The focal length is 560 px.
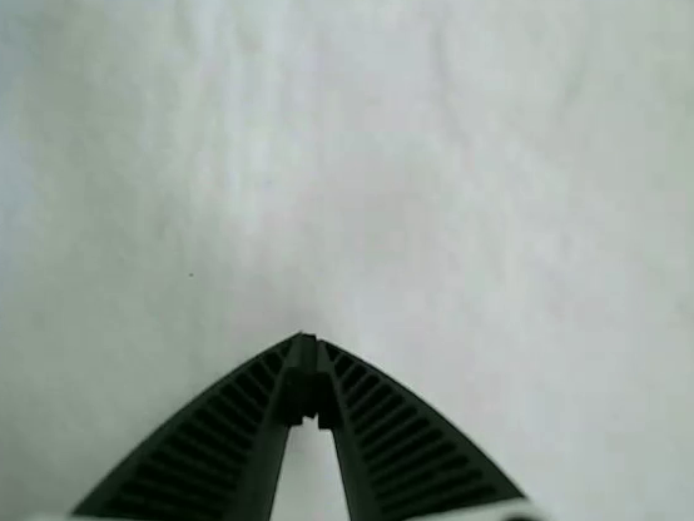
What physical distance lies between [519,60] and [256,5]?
0.07 meters

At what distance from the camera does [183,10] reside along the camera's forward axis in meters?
0.14

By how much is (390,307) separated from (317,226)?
2.6 cm

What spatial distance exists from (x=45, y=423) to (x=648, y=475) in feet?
0.48

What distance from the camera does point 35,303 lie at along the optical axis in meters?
0.15

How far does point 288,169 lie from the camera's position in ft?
0.46

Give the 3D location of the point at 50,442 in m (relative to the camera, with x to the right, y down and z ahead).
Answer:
(-0.077, 0.047, 0.146)

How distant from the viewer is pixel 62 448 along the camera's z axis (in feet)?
0.48

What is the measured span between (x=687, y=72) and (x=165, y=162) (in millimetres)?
123

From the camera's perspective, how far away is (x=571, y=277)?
0.13 meters

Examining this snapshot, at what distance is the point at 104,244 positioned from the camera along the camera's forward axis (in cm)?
14.5

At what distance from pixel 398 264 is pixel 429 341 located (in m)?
0.02

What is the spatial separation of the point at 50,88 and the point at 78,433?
9.0cm

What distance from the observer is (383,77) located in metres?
0.14

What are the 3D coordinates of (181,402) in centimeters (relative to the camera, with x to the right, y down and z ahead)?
(-4.2, 3.6, 14.1)

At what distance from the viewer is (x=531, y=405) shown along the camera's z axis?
0.13m

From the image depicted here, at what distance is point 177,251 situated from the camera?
14.2 centimetres

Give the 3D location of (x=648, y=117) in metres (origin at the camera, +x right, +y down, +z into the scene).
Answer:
(0.067, -0.032, 0.128)
